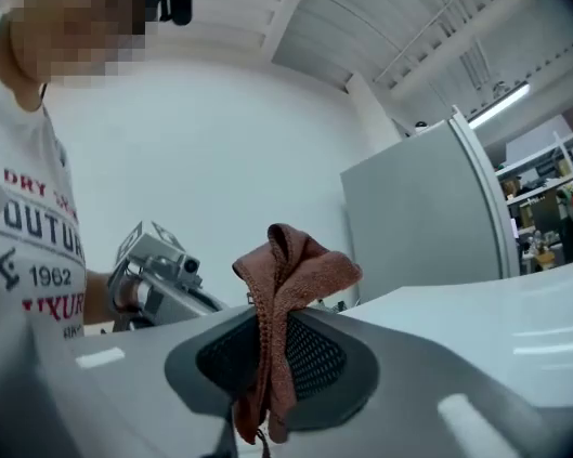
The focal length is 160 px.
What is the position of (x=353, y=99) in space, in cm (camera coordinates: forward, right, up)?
(136.1, 70.8, 134.1)

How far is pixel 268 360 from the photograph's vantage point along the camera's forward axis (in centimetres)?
9.1

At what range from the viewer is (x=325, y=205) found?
824mm

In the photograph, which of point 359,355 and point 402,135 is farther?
point 402,135

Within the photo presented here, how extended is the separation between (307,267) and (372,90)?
191.5 centimetres

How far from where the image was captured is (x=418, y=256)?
18.30 inches

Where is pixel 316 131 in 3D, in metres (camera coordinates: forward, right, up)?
(0.978, 0.205, 0.644)

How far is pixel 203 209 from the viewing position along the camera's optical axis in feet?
1.912

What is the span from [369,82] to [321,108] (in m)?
0.872

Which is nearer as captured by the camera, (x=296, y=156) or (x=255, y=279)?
(x=255, y=279)

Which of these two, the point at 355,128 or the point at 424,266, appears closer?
the point at 424,266

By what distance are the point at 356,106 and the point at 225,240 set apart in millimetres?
1748

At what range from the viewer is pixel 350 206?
2.290 feet

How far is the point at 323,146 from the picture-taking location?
3.131ft

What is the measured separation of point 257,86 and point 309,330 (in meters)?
1.349

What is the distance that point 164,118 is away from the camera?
59.7 centimetres

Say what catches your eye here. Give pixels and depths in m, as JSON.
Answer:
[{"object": "cloth", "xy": [288, 276], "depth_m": 0.102}]

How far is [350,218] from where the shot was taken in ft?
2.287
